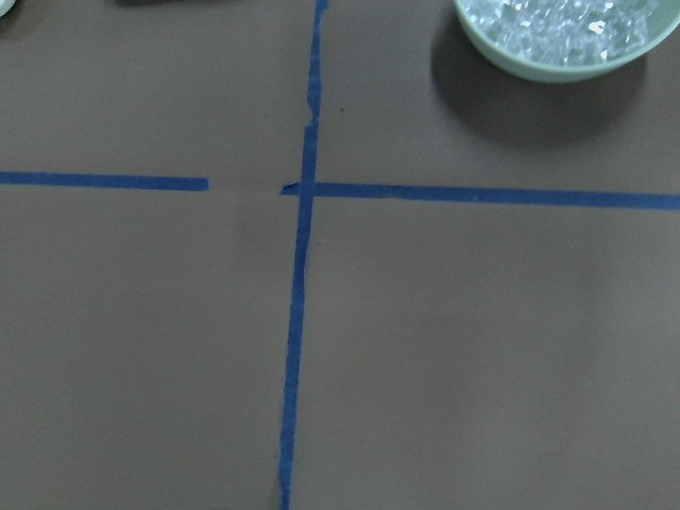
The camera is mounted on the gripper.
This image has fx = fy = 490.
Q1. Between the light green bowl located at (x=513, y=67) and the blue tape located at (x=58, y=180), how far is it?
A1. It comes to 32.7cm.

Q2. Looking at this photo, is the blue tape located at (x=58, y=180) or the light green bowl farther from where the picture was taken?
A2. I think the blue tape.

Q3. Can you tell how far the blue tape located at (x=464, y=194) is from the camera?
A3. That's 32.4cm.

